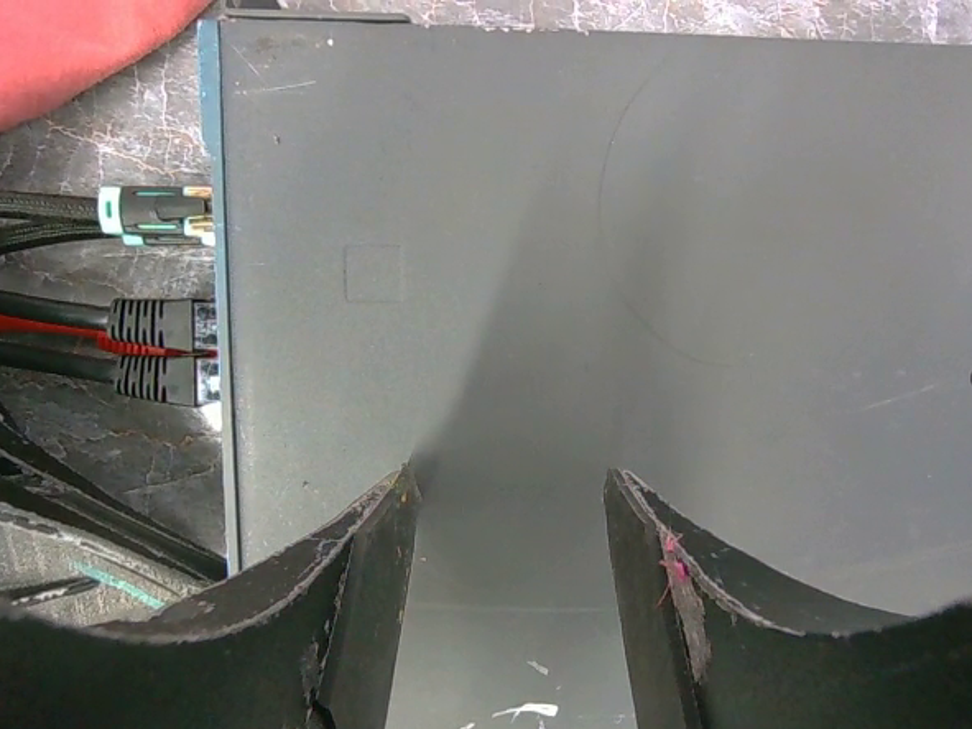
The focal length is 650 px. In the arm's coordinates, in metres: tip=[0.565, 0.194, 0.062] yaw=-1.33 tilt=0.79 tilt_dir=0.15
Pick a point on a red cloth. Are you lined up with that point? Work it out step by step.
Red cloth: at (56, 48)
Spot straight below the gripper: (505, 479)
Offset right in the picture ≈ -0.116 m
Offset up in the picture ≈ 0.112 m
Picture right, in the arm's axes = (cos(yaw), sin(yaw)) = (cos(-1.33), sin(-1.33)) = (0.238, -0.971)
Picture up, in the arm's axes = (-sin(yaw), cos(yaw)) = (0.971, 0.238)
Move = offset right · picture right + offset up · picture up = -0.116 · (0.238, -0.971) + 0.112 · (0.971, 0.238) = (0.081, 0.139) m
Goal = tip + move = (0.565, 0.194) + (0.081, 0.139) = (0.646, 0.333) m
Distance to move = √(0.081² + 0.139²) = 0.161 m
Lined up (within 0.02 m)? 0.161 ≥ 0.02, so no
